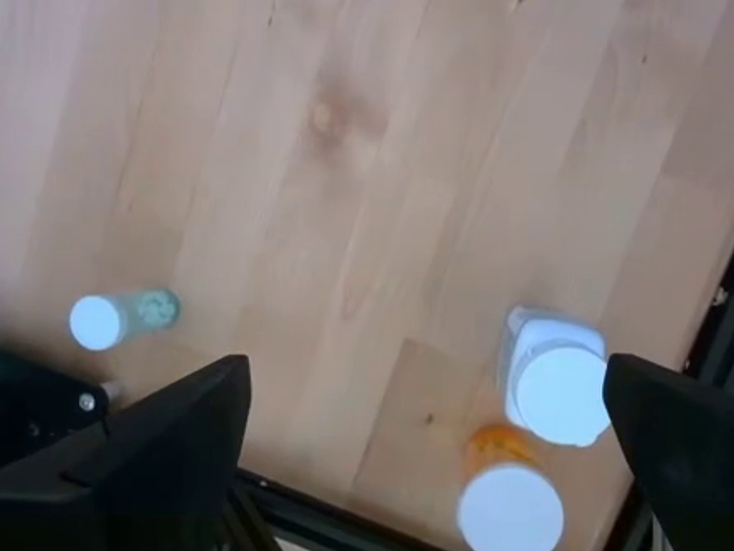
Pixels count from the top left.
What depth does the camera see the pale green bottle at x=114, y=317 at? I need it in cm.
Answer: 25.5
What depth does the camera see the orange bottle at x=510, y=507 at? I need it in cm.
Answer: 22.7
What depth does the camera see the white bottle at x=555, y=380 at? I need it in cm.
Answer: 20.6
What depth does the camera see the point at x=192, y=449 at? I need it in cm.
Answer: 8.1
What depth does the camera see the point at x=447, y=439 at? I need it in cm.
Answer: 29.8
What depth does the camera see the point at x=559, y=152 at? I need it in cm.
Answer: 28.0
